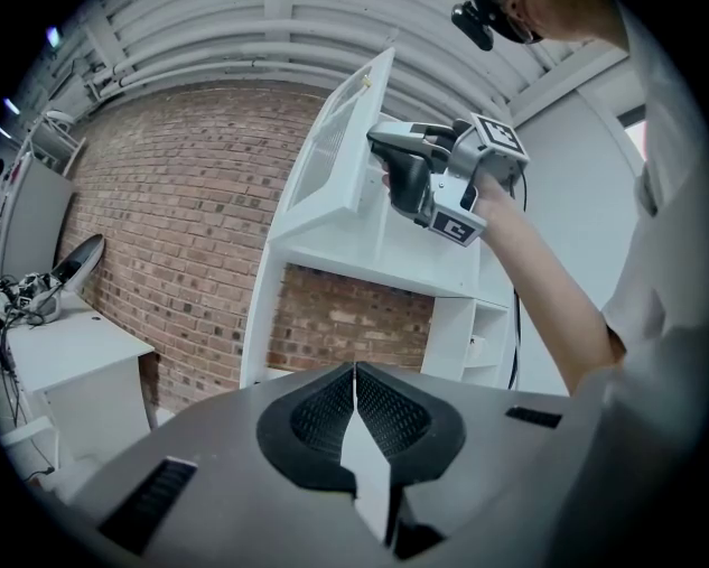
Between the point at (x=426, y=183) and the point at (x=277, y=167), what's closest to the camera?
Between the point at (x=426, y=183) and the point at (x=277, y=167), the one closer to the camera is the point at (x=426, y=183).
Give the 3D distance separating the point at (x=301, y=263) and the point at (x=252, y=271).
The direct distance between the point at (x=301, y=263) and the point at (x=252, y=271) works out to 235 mm.
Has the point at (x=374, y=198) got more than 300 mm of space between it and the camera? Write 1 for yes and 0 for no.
1
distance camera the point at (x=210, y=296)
The distance from the camera to the point at (x=210, y=296) is 600 mm.
